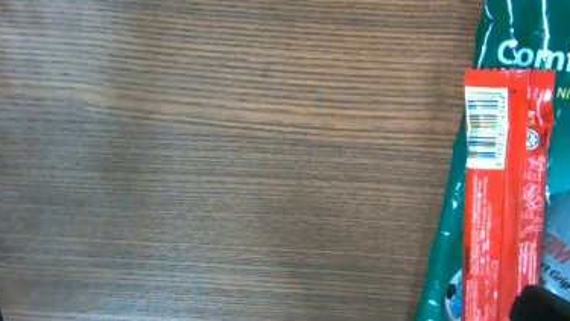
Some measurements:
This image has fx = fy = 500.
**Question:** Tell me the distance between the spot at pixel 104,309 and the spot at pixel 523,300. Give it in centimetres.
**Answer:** 19.2 cm.

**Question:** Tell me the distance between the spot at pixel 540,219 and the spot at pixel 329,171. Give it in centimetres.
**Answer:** 8.5 cm.

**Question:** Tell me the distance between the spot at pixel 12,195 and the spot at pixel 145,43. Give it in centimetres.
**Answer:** 9.6 cm.

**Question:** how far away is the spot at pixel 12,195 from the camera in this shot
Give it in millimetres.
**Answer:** 226 mm.

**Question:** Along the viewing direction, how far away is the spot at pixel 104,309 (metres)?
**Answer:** 0.230 m.

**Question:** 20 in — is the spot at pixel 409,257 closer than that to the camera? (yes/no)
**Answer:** Yes.

